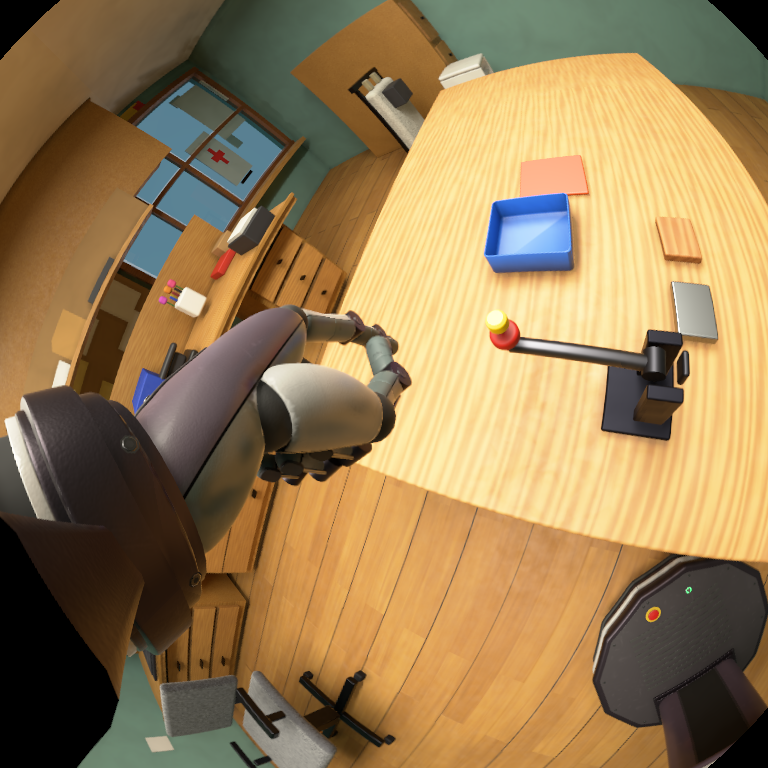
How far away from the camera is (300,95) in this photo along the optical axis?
2.35 m

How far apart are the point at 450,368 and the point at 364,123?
3284 mm

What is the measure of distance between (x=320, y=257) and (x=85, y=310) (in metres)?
1.77

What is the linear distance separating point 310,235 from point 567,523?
3365 millimetres

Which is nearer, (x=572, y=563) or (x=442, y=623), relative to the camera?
(x=572, y=563)

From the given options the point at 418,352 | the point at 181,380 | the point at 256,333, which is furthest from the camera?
the point at 418,352

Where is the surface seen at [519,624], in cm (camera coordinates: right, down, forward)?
(51.1, 90.8, 80.7)

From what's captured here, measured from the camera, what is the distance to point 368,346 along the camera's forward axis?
0.18 m

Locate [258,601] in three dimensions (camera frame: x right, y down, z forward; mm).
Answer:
(-899, 1558, 1647)

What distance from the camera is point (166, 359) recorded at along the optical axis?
4.442 ft

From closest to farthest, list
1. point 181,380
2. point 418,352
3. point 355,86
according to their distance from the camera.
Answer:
point 181,380, point 418,352, point 355,86

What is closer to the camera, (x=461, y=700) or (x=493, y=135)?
(x=493, y=135)

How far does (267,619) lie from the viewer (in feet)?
5.06

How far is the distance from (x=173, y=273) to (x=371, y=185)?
203.3 cm

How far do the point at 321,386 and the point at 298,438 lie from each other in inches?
0.67

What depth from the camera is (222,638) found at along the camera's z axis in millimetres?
1429

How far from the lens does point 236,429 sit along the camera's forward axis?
6.6cm

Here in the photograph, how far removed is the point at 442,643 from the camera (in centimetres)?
93.3

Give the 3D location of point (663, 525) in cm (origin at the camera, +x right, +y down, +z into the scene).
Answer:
(33.5, 17.0, 22.3)

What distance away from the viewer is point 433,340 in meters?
0.53

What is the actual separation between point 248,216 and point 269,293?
491 millimetres

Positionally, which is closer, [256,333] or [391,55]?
[256,333]

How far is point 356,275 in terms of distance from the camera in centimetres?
74.3
